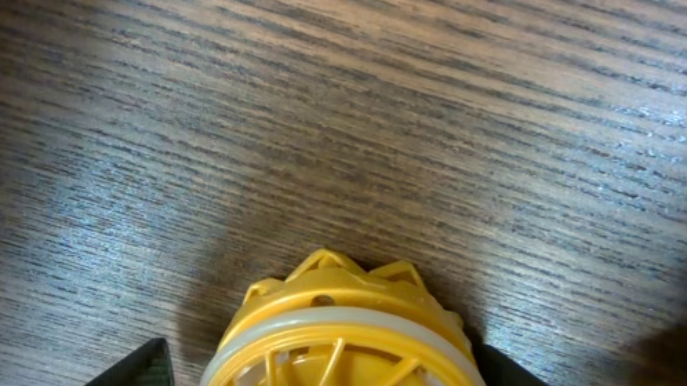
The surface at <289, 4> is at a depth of 0.073 m.
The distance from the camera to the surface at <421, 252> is 0.089 m.
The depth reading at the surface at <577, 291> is 0.092 m.
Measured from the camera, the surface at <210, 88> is 0.078 m away.
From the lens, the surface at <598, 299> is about 0.092 m away.
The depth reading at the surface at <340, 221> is 0.087 m.
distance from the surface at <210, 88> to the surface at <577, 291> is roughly 0.082 m
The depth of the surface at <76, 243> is 0.091 m.
